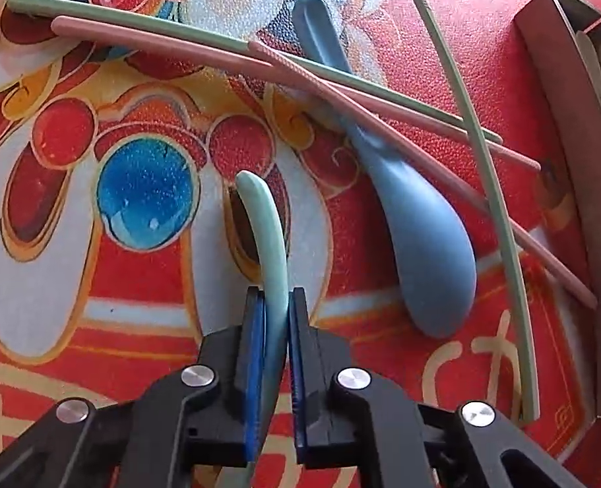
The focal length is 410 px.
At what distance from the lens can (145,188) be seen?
0.128 meters

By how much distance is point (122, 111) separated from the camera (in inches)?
5.07

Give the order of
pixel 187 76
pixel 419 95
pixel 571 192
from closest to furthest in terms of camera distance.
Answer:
pixel 187 76 < pixel 419 95 < pixel 571 192

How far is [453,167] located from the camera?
173mm

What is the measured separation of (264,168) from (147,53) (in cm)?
6.5

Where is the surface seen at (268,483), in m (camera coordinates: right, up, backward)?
(-0.009, -0.085, -0.125)

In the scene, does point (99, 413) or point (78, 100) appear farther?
point (78, 100)

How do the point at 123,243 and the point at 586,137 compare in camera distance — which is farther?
the point at 586,137

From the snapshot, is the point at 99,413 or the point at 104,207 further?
the point at 104,207

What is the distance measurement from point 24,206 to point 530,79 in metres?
0.274

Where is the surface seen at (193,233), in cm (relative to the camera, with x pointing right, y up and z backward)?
(-3.5, 0.3, -13.1)

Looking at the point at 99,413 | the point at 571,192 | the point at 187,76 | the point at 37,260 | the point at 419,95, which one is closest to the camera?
the point at 99,413

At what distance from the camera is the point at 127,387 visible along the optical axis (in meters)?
0.116

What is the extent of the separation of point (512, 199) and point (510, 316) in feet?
0.191

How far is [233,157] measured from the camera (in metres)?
0.140

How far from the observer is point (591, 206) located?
0.635ft

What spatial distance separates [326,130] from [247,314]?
82 mm

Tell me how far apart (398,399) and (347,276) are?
0.236ft

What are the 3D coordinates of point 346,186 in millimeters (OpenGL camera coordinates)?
(18, 22, -153)

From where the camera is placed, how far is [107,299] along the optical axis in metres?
0.118

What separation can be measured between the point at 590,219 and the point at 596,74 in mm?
126

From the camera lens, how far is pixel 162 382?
0.079 metres

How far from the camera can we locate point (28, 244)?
111 mm
